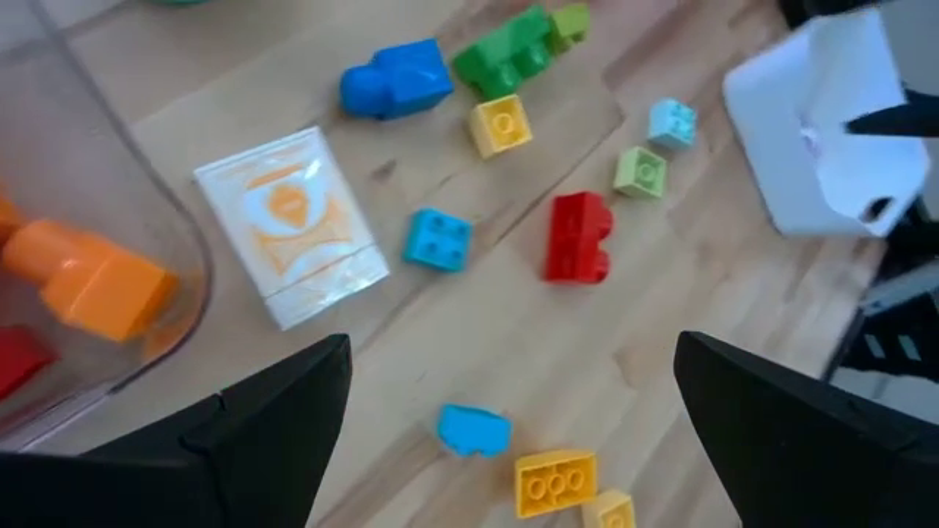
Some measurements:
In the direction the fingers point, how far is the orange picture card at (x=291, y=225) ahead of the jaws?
14.4 cm
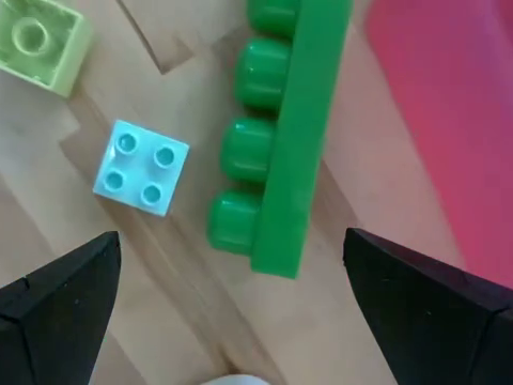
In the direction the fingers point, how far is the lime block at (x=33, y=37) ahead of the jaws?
5.2 cm
